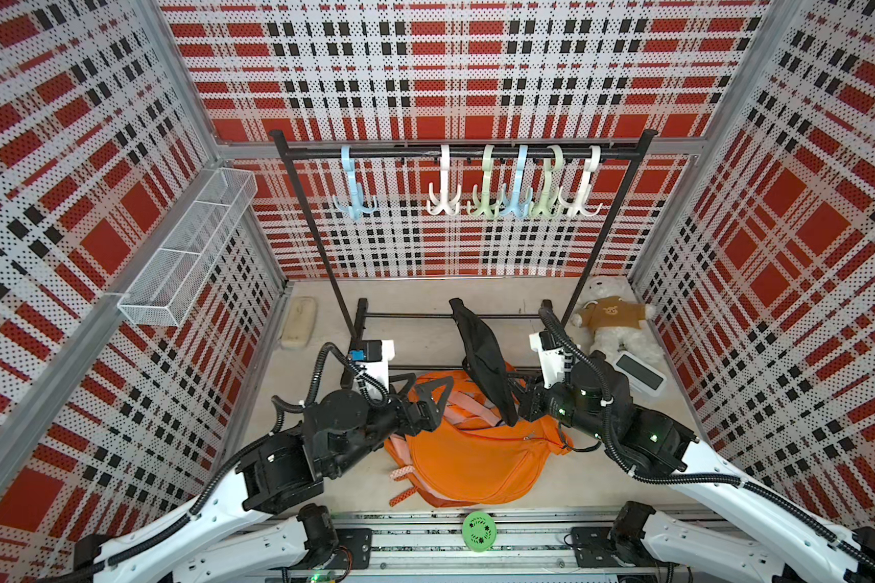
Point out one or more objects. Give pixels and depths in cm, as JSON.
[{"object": "green round disc", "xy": [479, 529], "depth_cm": 73.3}, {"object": "beige glasses case", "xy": [302, 312], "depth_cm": 110.0}, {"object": "white wire basket", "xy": [164, 291], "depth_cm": 69.5}]
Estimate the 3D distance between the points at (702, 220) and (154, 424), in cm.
133.7
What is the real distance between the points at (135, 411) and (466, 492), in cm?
63.0
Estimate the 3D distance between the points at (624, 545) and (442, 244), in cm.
89.5
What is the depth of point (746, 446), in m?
0.830
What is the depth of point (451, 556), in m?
0.748
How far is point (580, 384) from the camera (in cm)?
50.1
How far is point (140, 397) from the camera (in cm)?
70.1
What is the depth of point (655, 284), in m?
1.176
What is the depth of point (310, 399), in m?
0.436
